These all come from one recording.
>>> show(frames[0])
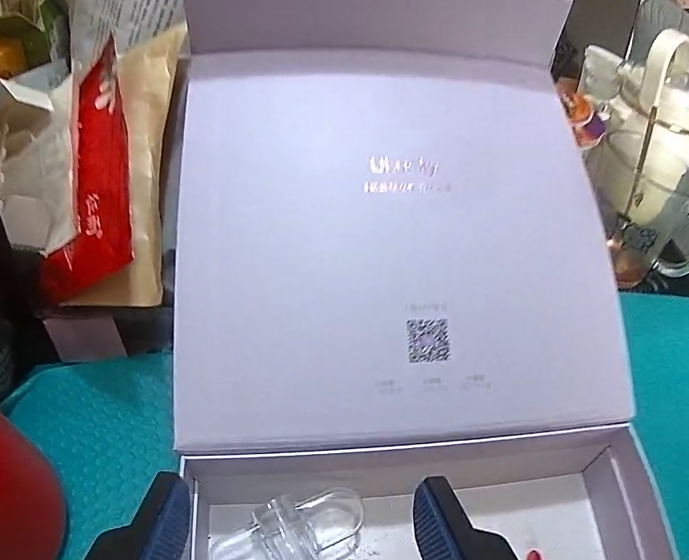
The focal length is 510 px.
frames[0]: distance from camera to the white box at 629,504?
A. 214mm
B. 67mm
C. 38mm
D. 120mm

A. 214mm

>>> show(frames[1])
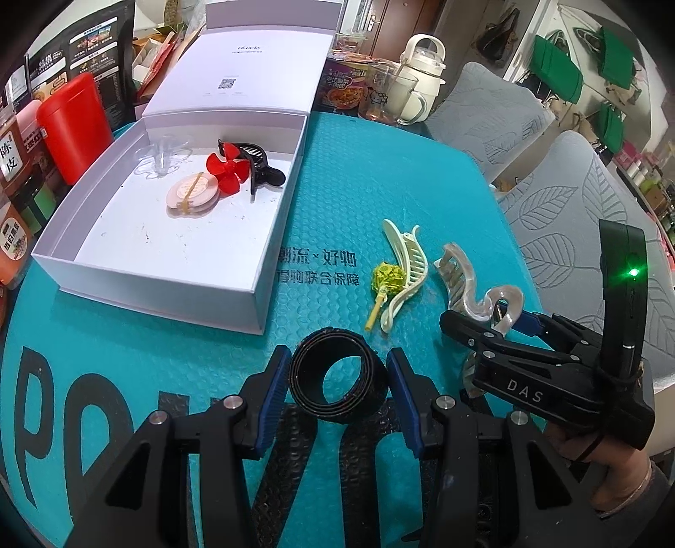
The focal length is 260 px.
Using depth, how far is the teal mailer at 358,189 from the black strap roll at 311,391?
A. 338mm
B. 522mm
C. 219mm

C. 219mm

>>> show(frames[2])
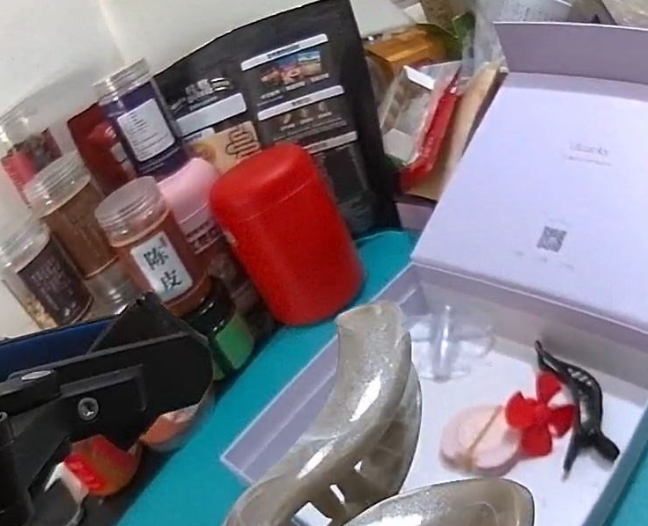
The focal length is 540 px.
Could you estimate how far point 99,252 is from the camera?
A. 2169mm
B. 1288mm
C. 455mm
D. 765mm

C. 455mm

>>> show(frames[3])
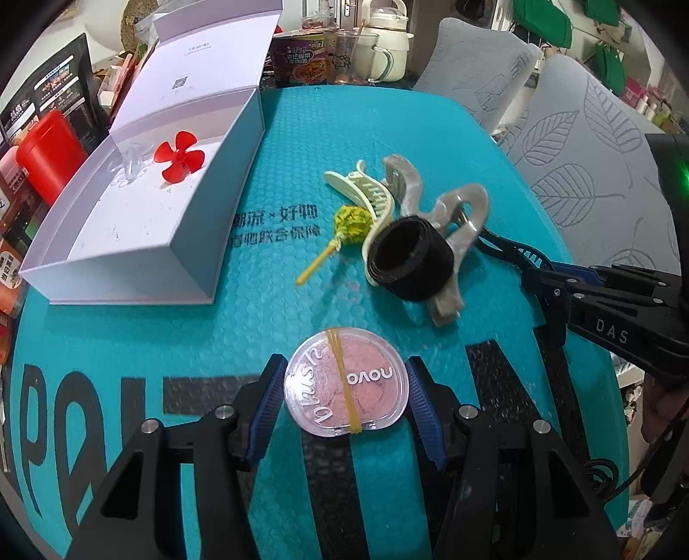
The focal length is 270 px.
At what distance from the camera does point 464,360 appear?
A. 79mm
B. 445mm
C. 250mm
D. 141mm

D. 141mm

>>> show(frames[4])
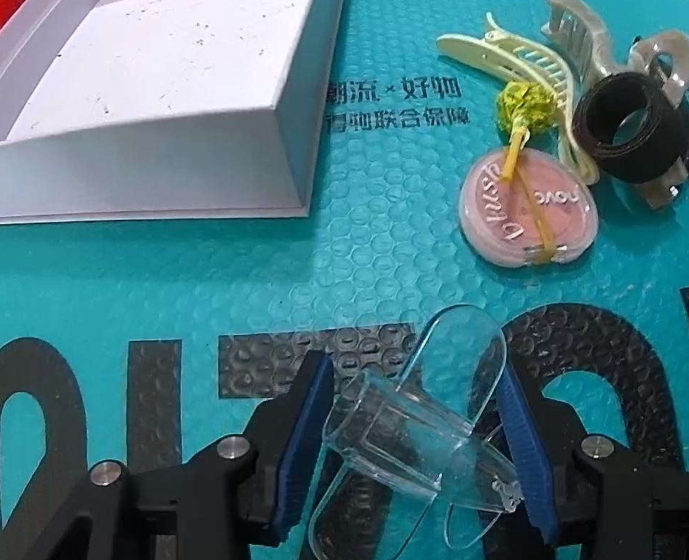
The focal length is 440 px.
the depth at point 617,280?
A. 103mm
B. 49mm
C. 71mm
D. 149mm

D. 149mm

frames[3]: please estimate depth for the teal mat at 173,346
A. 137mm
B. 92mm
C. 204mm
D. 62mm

A. 137mm

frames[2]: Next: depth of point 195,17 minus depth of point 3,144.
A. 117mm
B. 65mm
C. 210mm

A. 117mm

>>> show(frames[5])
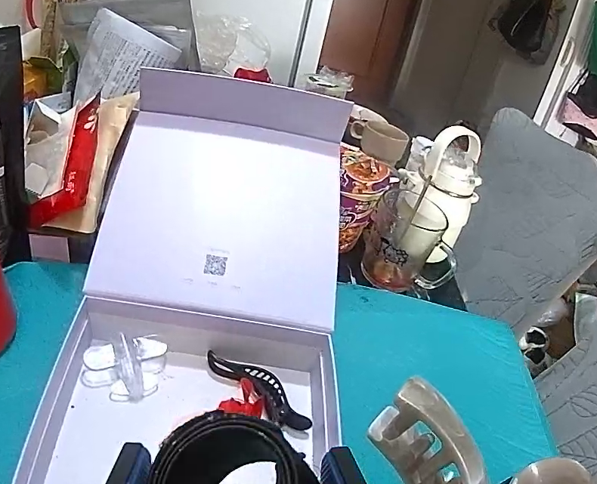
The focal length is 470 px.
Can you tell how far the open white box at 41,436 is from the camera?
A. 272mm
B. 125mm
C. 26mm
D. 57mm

A. 272mm

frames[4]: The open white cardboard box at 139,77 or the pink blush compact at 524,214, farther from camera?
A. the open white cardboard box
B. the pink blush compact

A. the open white cardboard box

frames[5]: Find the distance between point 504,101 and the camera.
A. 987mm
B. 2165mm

B. 2165mm

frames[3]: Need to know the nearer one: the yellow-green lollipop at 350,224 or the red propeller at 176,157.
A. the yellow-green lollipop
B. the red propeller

A. the yellow-green lollipop

